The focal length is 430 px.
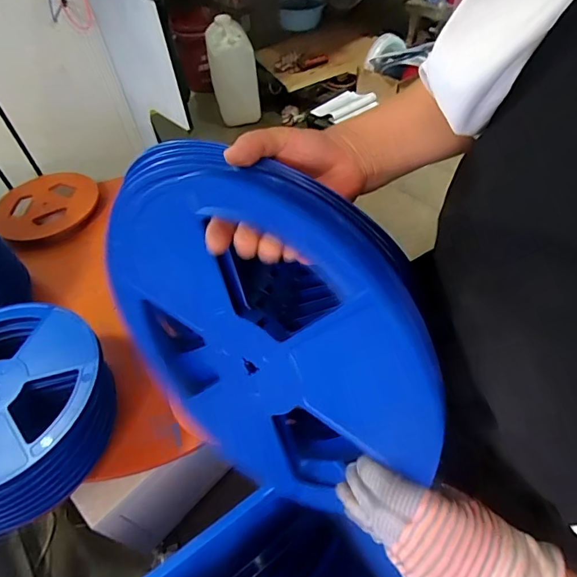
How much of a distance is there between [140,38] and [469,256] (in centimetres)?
120.9

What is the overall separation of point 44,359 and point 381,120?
651 mm

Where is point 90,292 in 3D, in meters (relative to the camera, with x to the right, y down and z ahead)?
(-0.469, 0.010, 1.029)

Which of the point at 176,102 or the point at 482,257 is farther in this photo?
the point at 176,102

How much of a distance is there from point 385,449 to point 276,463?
0.451 ft

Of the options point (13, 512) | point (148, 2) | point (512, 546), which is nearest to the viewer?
point (512, 546)

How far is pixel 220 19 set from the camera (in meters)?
2.186

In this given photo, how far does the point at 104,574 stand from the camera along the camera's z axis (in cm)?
105.0

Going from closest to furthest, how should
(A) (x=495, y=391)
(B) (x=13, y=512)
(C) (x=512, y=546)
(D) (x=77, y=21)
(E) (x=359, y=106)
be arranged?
1. (A) (x=495, y=391)
2. (C) (x=512, y=546)
3. (B) (x=13, y=512)
4. (D) (x=77, y=21)
5. (E) (x=359, y=106)

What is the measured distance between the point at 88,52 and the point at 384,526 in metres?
1.330

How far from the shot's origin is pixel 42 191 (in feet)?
3.984

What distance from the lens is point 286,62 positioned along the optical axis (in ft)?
7.806

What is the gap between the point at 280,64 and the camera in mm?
2409

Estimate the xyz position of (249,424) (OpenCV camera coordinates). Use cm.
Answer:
(-3.7, 13.2, 41.5)

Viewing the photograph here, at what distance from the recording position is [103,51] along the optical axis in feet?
3.864

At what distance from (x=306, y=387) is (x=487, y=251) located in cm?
16.7

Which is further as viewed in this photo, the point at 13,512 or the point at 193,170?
the point at 13,512

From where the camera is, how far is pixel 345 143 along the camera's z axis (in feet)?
1.074

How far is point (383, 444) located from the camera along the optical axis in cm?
31.6

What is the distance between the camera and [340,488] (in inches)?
14.11

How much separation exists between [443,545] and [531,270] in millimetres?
195

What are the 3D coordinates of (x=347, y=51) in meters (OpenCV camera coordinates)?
(0.334, -1.332, 2.400)
